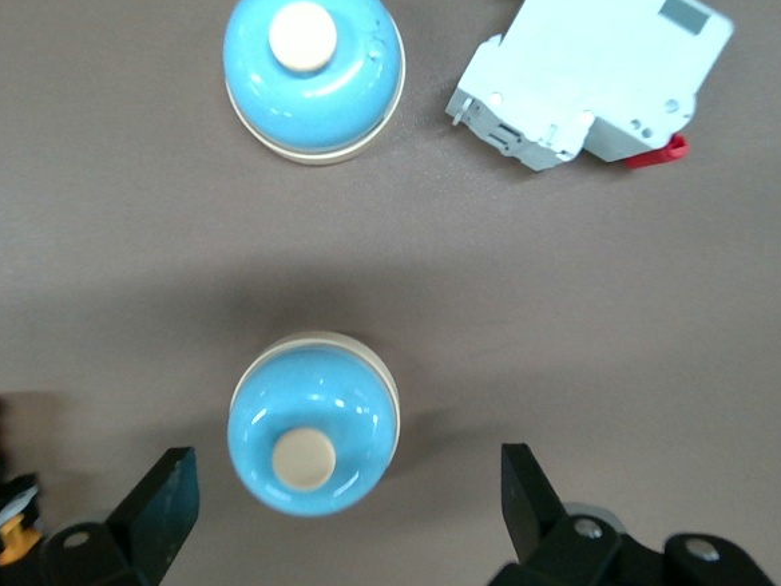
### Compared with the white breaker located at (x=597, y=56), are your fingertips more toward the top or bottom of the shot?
bottom

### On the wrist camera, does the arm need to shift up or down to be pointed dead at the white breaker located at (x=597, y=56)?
up

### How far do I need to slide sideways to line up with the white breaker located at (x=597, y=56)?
right 3 inches

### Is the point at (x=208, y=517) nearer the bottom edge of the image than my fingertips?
yep

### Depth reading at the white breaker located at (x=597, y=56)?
about 6 inches

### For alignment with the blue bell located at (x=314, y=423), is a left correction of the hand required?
yep

